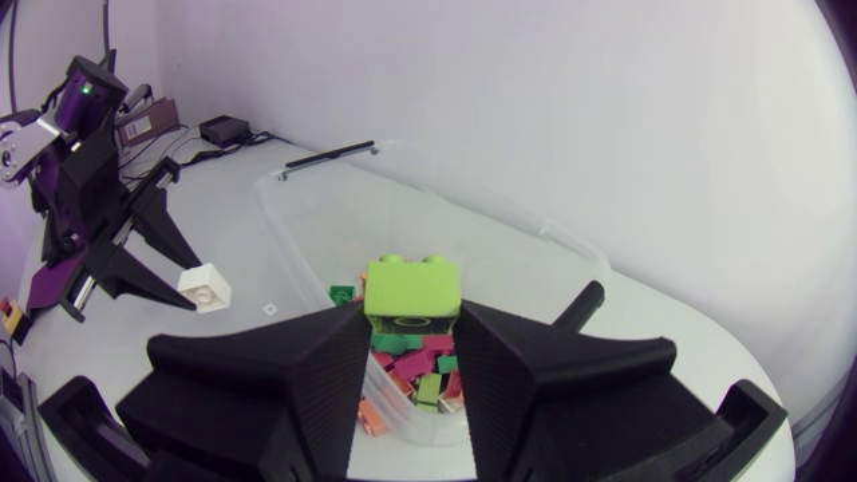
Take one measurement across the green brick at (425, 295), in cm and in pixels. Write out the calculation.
Physical size ~ 3.0 cm
Opposite edges: (364, 295), (459, 295)
Apparent size = 459 - 364 = 95 px
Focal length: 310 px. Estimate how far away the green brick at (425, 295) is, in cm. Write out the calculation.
Distance = focal length * physical size / apparent size = 310 * 3.0 / 95 = 9.8 cm
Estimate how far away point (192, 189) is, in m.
0.602
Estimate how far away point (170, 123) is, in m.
1.496
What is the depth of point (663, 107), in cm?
29.9
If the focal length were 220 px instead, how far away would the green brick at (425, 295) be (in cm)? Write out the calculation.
Distance = focal length * physical size / apparent size = 220 * 3.0 / 95 = 6.9 cm
